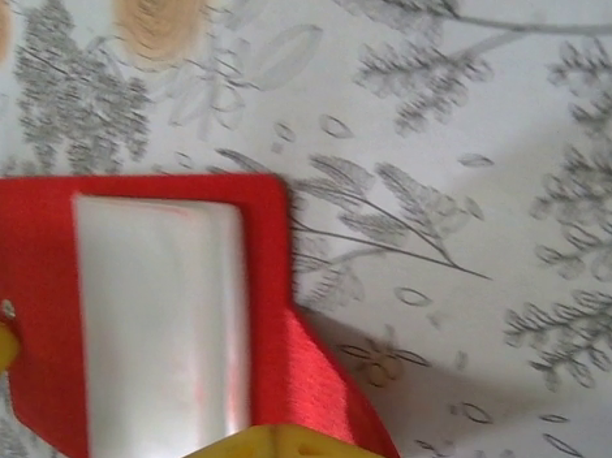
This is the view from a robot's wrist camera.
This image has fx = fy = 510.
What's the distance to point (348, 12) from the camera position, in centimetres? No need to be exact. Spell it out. Ten centimetres
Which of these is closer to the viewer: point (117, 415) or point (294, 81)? Point (294, 81)
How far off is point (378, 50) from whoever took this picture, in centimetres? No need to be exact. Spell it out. Ten centimetres
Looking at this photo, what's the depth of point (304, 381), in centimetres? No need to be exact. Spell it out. Eleven centimetres
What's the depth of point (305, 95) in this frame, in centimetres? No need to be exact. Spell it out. Eleven centimetres
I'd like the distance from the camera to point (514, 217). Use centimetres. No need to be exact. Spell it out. Nine centimetres
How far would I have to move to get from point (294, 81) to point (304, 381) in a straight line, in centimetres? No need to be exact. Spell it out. Seven centimetres
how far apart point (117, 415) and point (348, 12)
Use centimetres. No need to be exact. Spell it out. Thirteen centimetres
